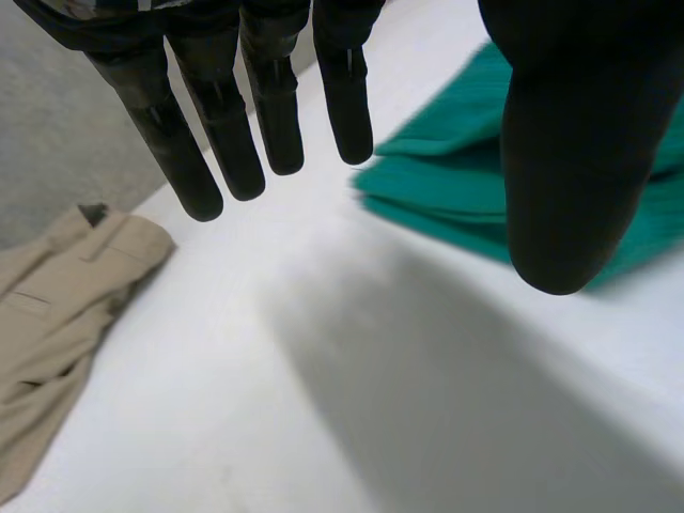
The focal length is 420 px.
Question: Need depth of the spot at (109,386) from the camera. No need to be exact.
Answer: 30 cm.

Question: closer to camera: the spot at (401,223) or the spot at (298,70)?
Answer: The spot at (401,223) is the nearer one.

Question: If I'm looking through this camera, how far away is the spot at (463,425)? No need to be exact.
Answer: Roughly 15 cm from the viewpoint.

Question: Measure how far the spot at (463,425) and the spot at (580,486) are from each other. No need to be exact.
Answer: About 4 cm, straight-line.

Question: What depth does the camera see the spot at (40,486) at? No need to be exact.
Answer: 26 cm or so.

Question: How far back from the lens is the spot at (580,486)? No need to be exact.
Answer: About 13 cm from the camera.

